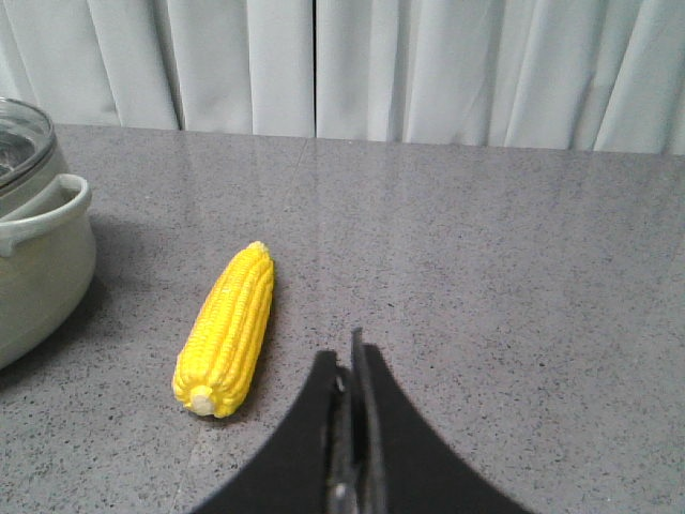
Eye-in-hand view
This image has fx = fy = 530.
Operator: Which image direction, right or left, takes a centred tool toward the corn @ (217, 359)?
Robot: left
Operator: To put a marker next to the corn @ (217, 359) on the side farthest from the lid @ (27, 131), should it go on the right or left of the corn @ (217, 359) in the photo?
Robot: right
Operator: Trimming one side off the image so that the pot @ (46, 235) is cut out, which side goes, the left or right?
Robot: left
